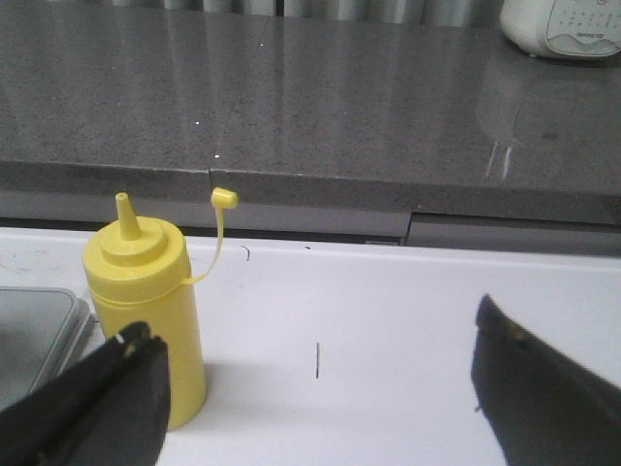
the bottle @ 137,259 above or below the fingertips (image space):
Above.
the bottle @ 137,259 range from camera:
0.279 metres.
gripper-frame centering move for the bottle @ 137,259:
Left 0.103 metres and down 0.047 metres.
